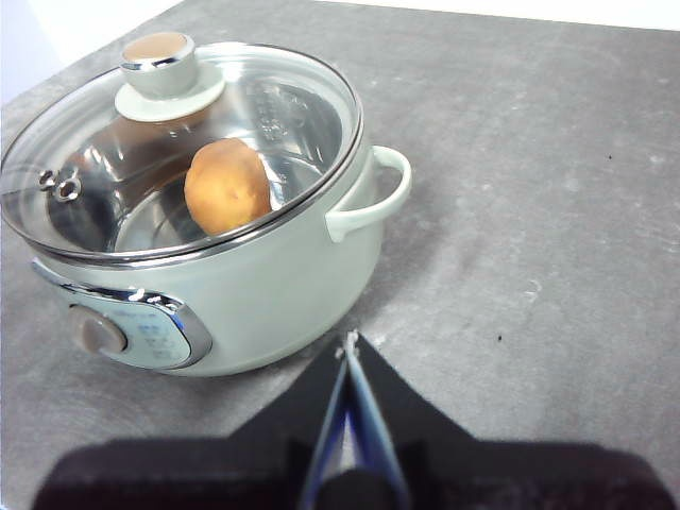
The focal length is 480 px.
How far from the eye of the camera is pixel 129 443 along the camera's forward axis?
0.057m

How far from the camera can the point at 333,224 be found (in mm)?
284

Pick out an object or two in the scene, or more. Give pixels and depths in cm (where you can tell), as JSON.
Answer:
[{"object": "glass lid", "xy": [286, 107]}, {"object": "pot", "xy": [275, 286], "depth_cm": 28.4}, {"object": "orange-brown potato", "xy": [227, 186], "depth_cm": 34.4}]

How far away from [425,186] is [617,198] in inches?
6.64

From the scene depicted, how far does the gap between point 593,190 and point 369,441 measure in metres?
0.413

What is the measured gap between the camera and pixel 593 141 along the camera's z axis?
0.480 metres

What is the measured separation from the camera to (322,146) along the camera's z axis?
0.390 metres

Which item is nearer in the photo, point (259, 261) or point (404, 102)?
point (259, 261)

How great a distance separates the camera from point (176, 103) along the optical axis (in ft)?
0.956

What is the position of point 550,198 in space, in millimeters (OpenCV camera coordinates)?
(183, -50, 435)

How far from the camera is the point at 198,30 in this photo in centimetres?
82.1

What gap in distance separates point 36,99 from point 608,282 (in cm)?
79.0

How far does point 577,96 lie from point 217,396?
48.6cm

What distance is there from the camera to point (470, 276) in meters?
0.388

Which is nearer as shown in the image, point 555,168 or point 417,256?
point 417,256

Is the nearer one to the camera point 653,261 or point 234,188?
point 234,188

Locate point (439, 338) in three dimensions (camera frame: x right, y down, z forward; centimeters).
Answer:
(6.7, 6.3, 35.3)

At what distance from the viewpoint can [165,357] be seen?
0.294 metres
